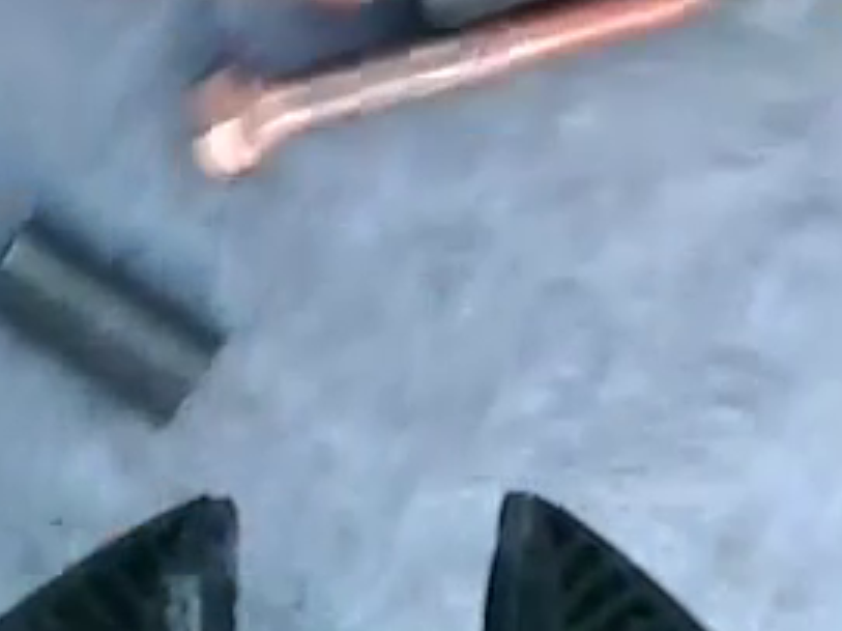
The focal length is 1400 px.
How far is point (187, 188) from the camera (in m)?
0.21
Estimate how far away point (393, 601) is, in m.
0.23
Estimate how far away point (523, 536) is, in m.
0.12
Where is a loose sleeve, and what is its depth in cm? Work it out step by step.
Position in the image: (91, 312)
Edge pixels: (0, 247), (200, 377)
Size in pixels = sqrt((200 - 0)^2 + (377 - 247)^2) = 239 px
Actual size: about 3.4 cm
Distance from the camera = focal length * actual size / size in pixels = 1400 * 3.4 / 239 = 19.9 cm
